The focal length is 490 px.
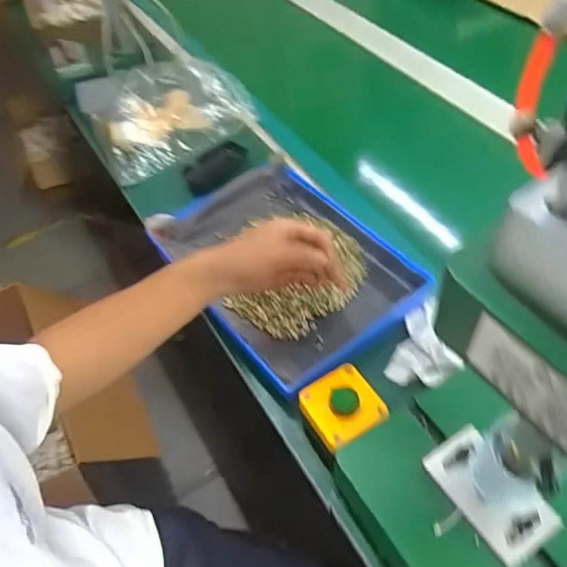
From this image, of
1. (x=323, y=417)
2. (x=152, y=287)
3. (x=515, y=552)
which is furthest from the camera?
(x=152, y=287)

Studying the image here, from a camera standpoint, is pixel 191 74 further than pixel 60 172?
No

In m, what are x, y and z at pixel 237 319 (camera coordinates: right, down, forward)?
(-0.059, 0.046, 0.620)

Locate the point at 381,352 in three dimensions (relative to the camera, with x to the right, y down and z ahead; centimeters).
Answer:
(11.7, 8.2, 57.5)

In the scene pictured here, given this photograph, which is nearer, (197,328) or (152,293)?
(152,293)

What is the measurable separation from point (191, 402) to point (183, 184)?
0.740 metres

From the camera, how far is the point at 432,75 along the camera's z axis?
989mm

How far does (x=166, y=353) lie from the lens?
134.4cm

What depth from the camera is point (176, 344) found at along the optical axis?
4.492ft

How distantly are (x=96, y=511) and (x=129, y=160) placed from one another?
1.747 ft

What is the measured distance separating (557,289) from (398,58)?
0.995m

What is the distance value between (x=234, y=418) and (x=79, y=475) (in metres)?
0.508

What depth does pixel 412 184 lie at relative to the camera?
7.763ft

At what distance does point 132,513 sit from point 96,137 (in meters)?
0.624

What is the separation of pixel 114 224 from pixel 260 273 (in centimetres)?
122.9

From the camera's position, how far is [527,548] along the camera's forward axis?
36.9 centimetres

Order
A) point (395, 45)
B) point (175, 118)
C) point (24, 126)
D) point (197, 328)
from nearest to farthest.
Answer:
point (175, 118)
point (395, 45)
point (197, 328)
point (24, 126)

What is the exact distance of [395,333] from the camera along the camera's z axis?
0.605m

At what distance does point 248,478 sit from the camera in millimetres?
1347

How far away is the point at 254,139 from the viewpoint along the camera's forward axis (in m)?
0.835

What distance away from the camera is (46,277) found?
1783mm

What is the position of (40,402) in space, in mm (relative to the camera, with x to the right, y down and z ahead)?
(-221, 108, 443)
